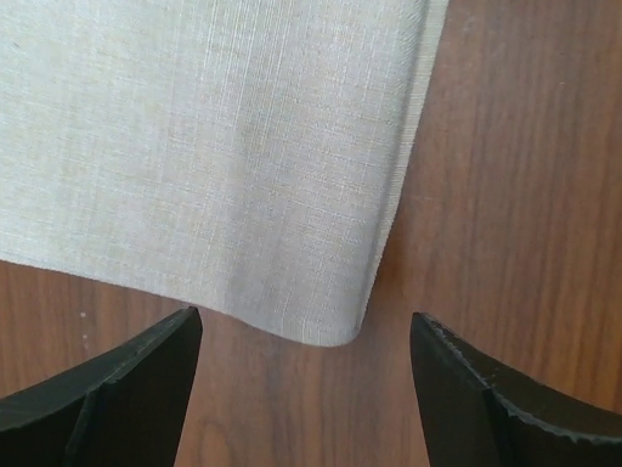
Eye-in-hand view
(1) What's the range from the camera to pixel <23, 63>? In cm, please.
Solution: I'd say 18.1cm.
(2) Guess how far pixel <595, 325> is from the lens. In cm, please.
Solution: Approximately 19.0cm.
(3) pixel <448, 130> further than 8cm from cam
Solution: yes
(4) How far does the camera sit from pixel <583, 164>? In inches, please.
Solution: That's 7.0in.
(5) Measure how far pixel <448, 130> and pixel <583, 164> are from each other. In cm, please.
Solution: I'd say 5.4cm.
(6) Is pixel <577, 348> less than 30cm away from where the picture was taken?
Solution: yes
